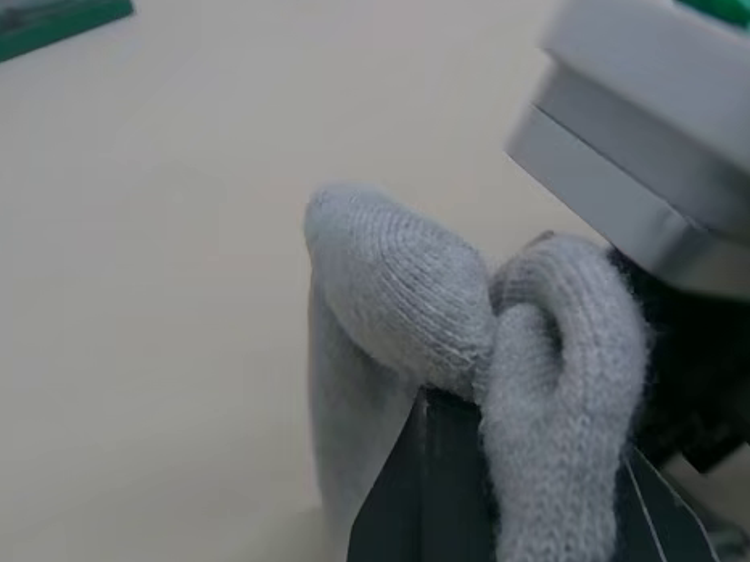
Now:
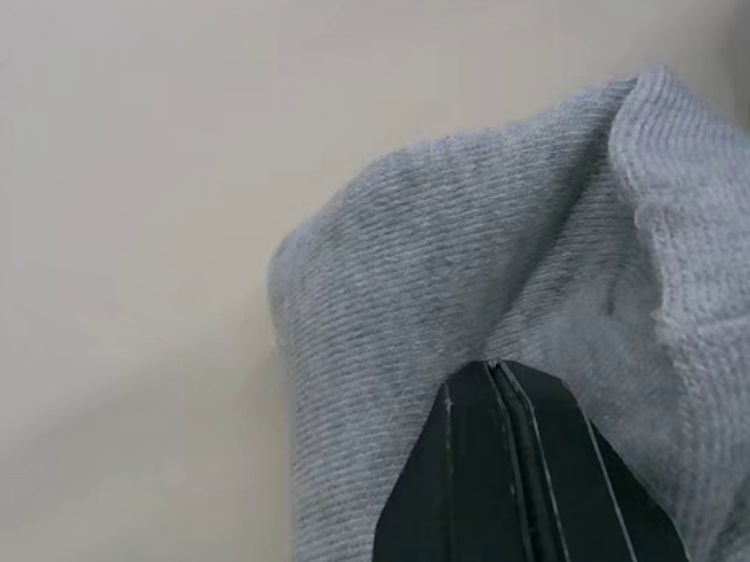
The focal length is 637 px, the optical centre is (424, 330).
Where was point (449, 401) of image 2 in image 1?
on the gripper
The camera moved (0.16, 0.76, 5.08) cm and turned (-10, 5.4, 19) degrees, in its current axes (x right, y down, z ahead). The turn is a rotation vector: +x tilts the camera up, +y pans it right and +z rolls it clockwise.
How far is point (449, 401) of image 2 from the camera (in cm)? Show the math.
In image 1: it moves with the camera, so can't triangulate
Estimated depth ~ 7.6 cm
